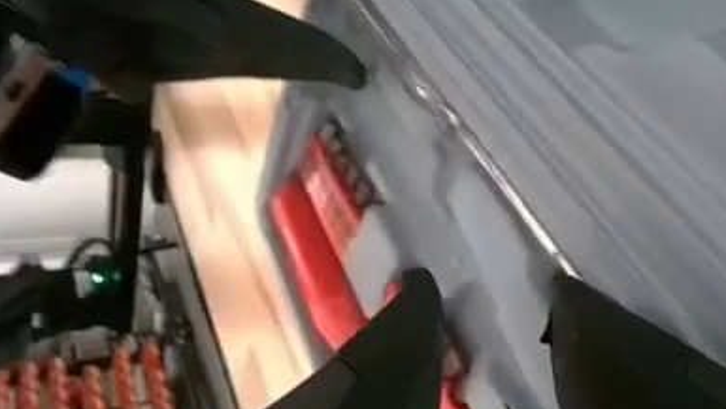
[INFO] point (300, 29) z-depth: 163 mm
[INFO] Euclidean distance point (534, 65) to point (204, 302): 363 mm
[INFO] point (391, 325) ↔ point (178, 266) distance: 454 mm
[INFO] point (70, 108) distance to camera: 201 mm
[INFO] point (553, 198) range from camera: 120 mm
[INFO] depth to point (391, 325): 83 mm
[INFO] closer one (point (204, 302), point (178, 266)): Point (204, 302)
